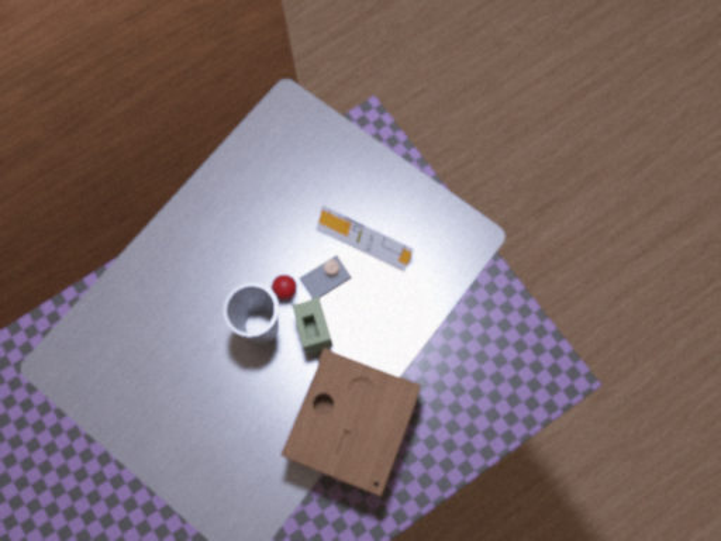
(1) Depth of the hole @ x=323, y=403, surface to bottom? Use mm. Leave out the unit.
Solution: 29
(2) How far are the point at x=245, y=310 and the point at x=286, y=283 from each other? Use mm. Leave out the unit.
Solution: 70
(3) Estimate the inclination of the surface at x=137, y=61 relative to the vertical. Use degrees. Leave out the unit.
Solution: 0
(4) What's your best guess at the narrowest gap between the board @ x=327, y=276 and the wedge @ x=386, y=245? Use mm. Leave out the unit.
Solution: 21
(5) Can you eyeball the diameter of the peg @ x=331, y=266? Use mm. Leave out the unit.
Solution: 21
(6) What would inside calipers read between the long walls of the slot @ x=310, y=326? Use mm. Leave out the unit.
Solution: 18
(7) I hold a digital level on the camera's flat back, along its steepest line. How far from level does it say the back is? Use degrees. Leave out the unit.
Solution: 17
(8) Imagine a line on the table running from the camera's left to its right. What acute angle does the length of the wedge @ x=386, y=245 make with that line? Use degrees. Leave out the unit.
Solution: 27
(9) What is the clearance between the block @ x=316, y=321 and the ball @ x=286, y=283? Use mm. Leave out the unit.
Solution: 19
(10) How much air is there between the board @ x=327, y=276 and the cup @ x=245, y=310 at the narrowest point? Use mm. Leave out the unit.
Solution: 56
